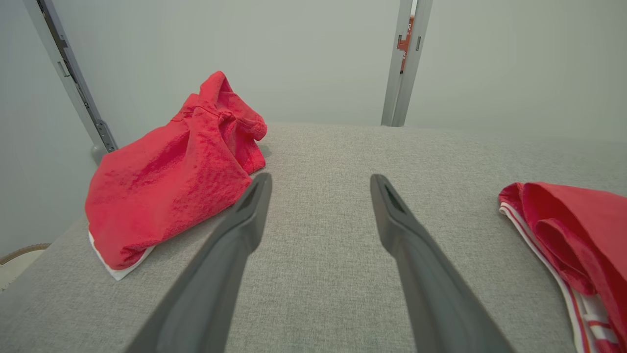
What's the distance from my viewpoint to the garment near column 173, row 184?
I'd estimate 0.237 m.
